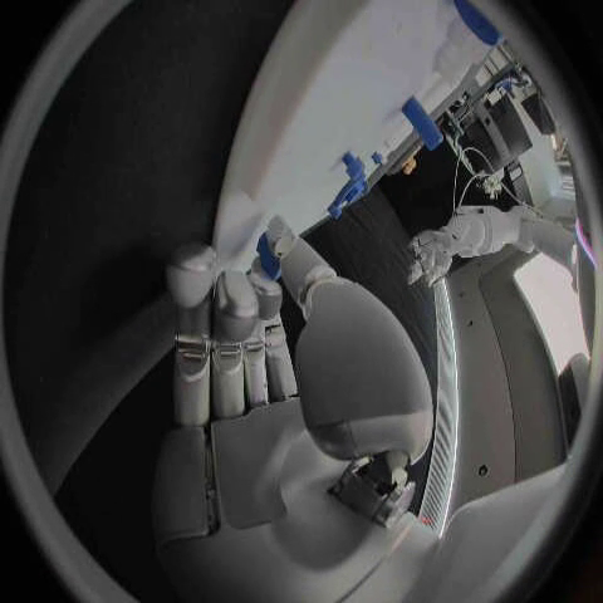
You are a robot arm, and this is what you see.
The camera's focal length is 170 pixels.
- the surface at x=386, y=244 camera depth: 162.1 centimeters
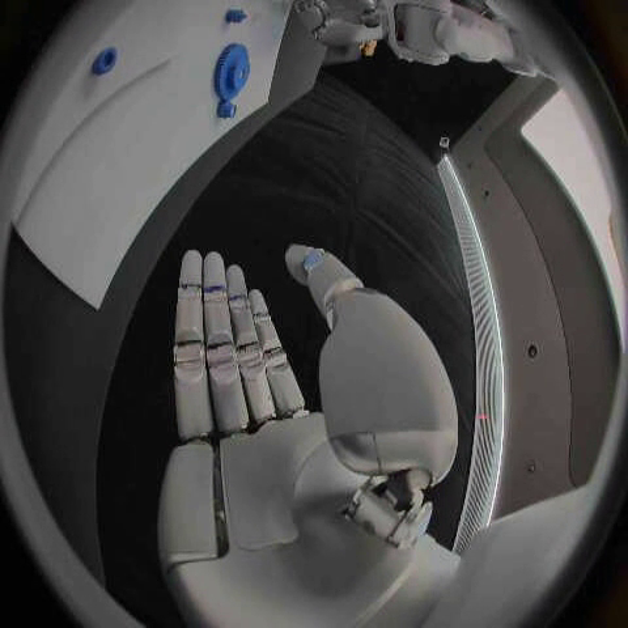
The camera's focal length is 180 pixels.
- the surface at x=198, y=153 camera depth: 16.9 centimeters
